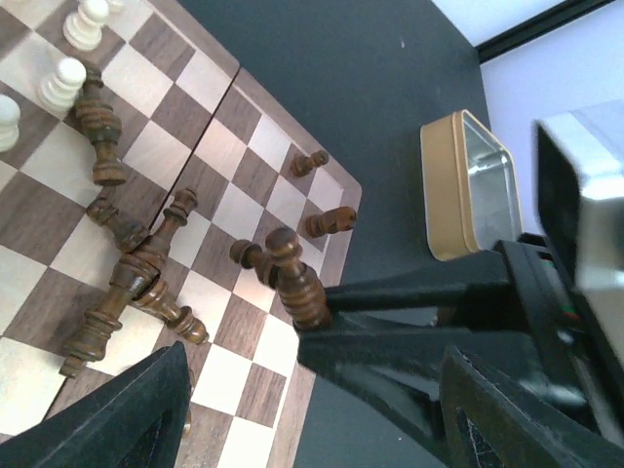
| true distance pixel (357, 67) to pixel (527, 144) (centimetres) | 47.9 |
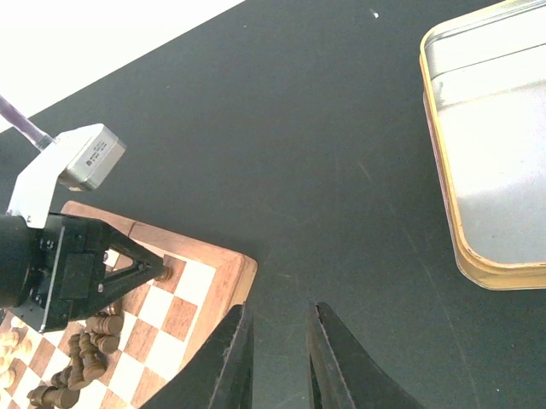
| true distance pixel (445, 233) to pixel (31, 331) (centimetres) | 41.8 |
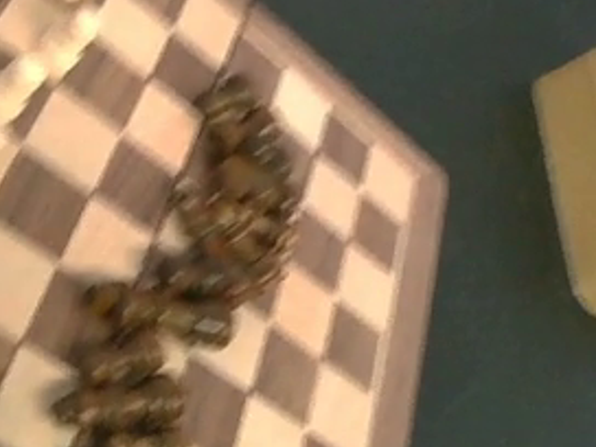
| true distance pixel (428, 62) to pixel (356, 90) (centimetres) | 8.6 |
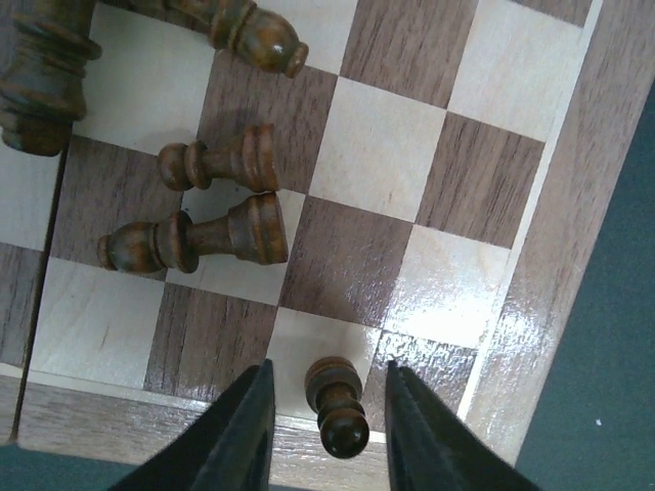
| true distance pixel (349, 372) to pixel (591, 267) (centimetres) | 9.9 |
